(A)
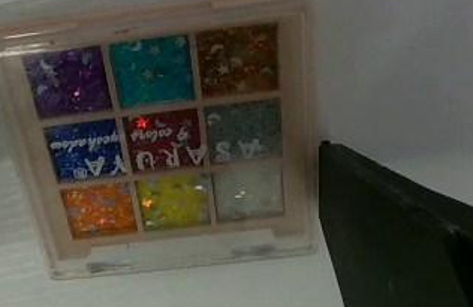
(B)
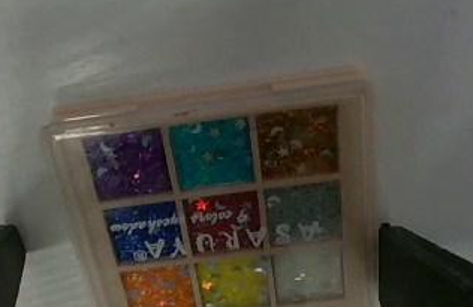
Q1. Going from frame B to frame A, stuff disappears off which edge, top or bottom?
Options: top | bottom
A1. top

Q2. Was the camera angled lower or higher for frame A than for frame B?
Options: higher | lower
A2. lower

